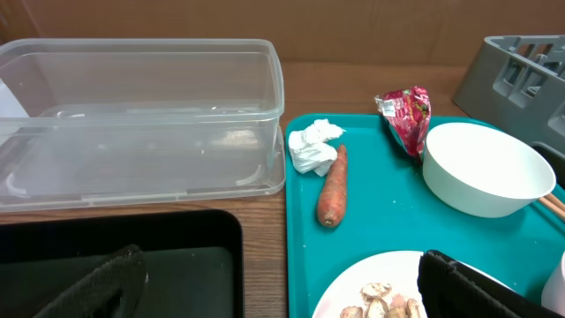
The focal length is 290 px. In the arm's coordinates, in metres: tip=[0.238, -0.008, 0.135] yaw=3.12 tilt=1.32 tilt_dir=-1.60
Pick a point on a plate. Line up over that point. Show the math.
Plate: pixel (389, 268)
Going straight down, the gripper lands: below the picture
Error right in the picture: about 0.095 m
Error up in the picture: about 0.071 m
Picture right, in the arm's axes = (cos(yaw), sin(yaw)) = (cos(3.12), sin(3.12)) = (-1.000, 0.022)
Picture up, in the arm's axes = (-sin(yaw), cos(yaw)) = (-0.022, -1.000)
Move = error right * picture right + error up * picture up = 0.095 * (-1.000, 0.022) + 0.071 * (-0.022, -1.000) = (-0.097, -0.069) m
New position = tip + move = (0.238, -0.008) + (-0.097, -0.069) = (0.141, -0.077) m
Length of the move = sqrt((-0.097)^2 + (-0.069)^2) = 0.119 m
Lined up before the move (within 0.02 m)? 0.119 >= 0.02, so no
